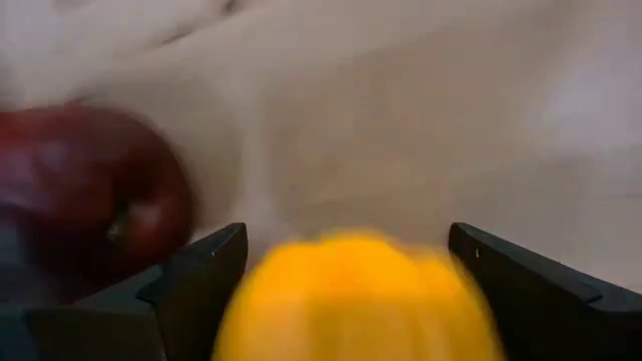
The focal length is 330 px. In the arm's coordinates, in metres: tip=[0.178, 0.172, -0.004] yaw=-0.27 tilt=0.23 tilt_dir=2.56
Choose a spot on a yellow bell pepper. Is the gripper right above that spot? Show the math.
Yellow bell pepper: at (351, 302)
Where the gripper would land: (353, 239)
Error right in the image ≈ 0.005 m
Error up in the image ≈ 0.004 m
Image right, in the arm's axes = (cos(yaw), sin(yaw)) = (cos(-0.27), sin(-0.27)) = (0.964, -0.267)
Image up, in the arm's axes = (-sin(yaw), cos(yaw)) = (0.267, 0.964)
Move = error right · image right + error up · image up = 0.005 · (0.964, -0.267) + 0.004 · (0.267, 0.964) = (0.006, 0.003) m
New position = tip + move = (0.178, 0.172) + (0.006, 0.003) = (0.184, 0.175) m
Length of the move = √(0.006² + 0.003²) = 0.007 m
Lined up (within 0.02 m)? 0.007 < 0.02, so yes
